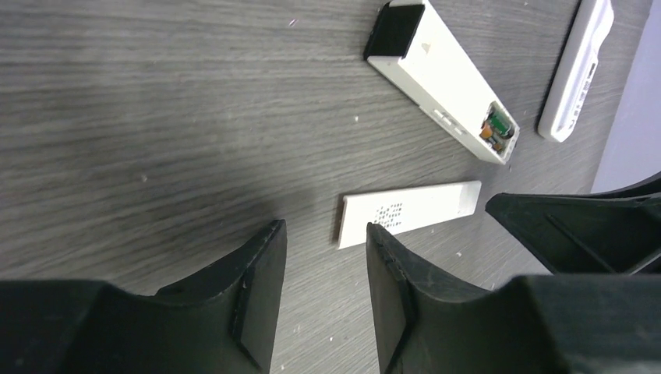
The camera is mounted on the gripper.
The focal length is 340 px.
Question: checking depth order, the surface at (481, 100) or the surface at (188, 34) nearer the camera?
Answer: surface at (188, 34)

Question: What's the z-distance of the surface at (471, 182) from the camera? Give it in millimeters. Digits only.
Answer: 261

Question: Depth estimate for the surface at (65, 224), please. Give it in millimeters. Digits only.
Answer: 99

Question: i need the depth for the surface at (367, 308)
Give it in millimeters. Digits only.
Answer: 220

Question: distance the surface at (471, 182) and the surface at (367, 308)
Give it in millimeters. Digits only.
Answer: 126

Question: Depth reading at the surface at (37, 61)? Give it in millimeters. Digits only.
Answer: 85

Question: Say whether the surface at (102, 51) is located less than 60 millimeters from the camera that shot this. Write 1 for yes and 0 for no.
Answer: 0

